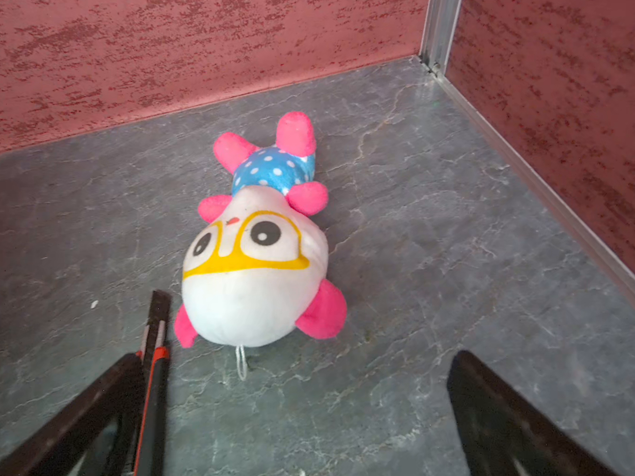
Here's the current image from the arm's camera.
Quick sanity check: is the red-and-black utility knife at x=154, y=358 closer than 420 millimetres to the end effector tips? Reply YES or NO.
YES
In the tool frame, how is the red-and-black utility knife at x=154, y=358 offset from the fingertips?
108 millimetres left / 139 millimetres down / 111 millimetres forward
